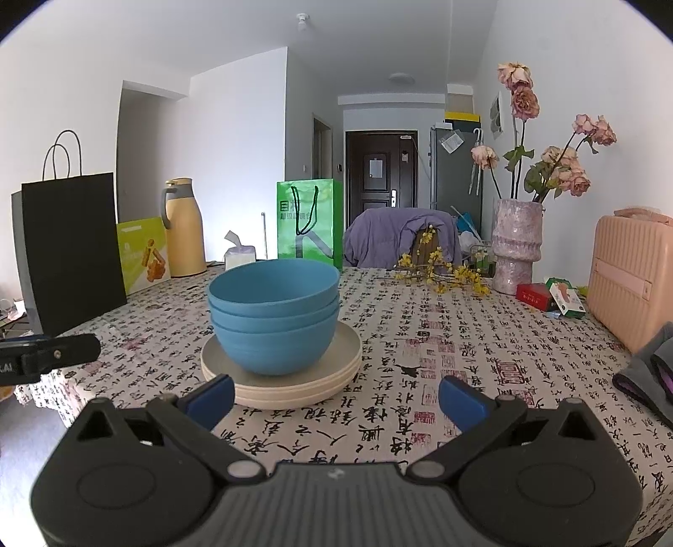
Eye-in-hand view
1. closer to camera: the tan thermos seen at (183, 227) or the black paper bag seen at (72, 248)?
The black paper bag is closest.
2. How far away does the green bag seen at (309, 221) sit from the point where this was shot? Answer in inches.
36.1 inches from the camera.
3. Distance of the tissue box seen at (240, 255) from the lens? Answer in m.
Somewhere near 1.002 meters.
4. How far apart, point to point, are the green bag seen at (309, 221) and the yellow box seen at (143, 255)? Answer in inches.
It comes to 20.2 inches.
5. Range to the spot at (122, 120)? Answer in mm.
Approximately 3362 millimeters.
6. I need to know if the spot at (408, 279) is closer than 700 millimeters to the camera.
No.
